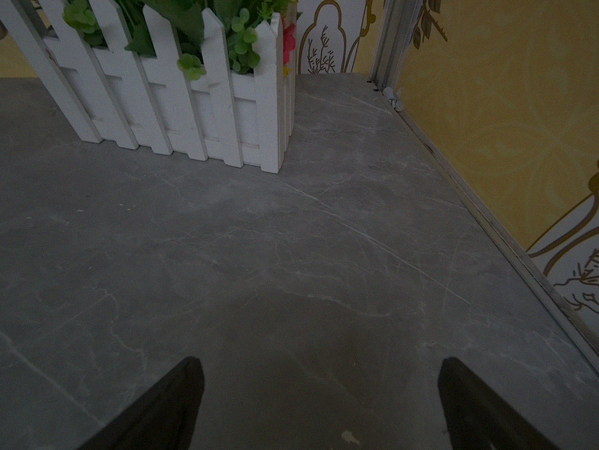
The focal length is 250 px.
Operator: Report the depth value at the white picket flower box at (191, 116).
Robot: 23.6 cm.
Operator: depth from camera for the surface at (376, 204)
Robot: 25.8 cm.
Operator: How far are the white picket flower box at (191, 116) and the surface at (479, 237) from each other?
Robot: 30.2 cm.
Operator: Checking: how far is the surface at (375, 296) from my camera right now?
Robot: 19.7 cm.
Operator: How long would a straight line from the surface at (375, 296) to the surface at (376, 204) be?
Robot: 9.7 cm.
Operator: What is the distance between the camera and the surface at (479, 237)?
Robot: 25.0 cm.
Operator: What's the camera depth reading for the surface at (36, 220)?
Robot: 21.6 cm.
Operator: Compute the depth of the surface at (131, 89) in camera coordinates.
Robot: 22.5 cm.
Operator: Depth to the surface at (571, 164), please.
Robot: 22.0 cm.
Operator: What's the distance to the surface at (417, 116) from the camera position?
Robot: 38.3 cm.
